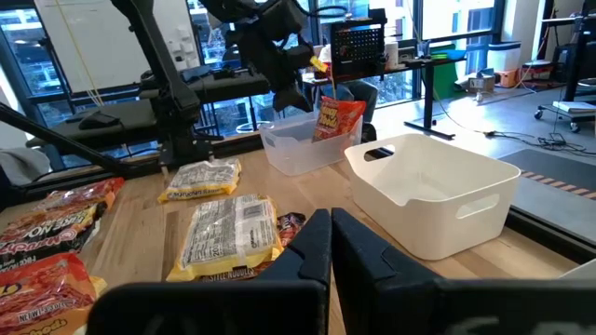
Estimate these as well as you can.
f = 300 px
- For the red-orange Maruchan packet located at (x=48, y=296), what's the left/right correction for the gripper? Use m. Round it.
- Left by 0.23 m.
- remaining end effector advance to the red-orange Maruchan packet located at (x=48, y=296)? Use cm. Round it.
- 11 cm.
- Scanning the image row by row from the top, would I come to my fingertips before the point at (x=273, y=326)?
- Yes.
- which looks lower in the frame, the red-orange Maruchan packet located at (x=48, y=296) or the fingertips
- The red-orange Maruchan packet located at (x=48, y=296).
